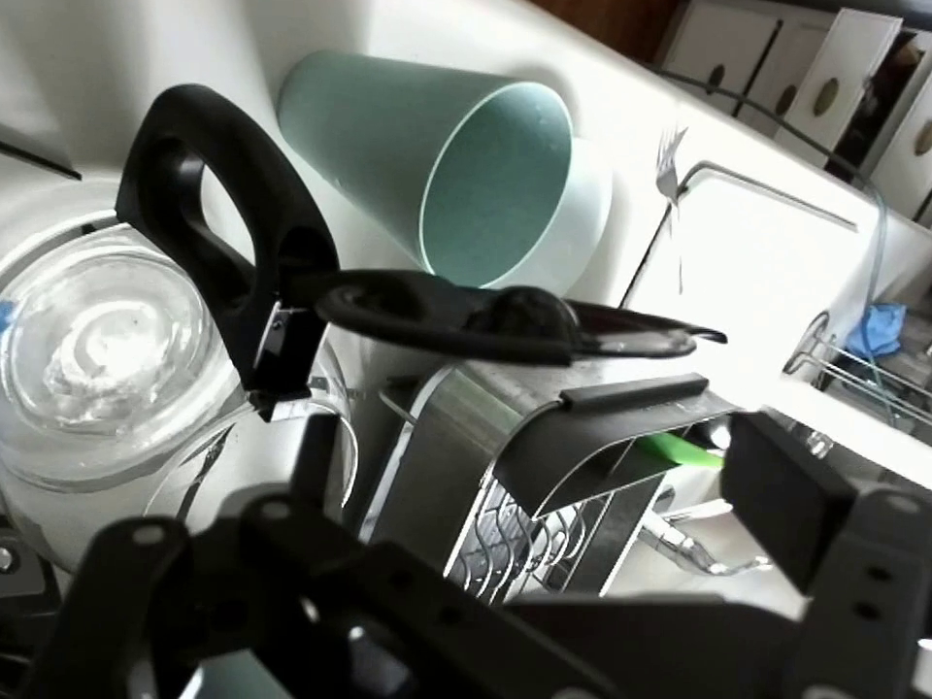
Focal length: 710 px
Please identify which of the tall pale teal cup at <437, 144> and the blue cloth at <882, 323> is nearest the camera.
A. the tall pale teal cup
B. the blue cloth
A. the tall pale teal cup

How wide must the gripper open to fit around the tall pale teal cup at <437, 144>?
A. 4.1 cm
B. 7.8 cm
B. 7.8 cm

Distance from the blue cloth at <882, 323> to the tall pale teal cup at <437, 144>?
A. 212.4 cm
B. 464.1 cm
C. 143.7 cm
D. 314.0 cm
C. 143.7 cm

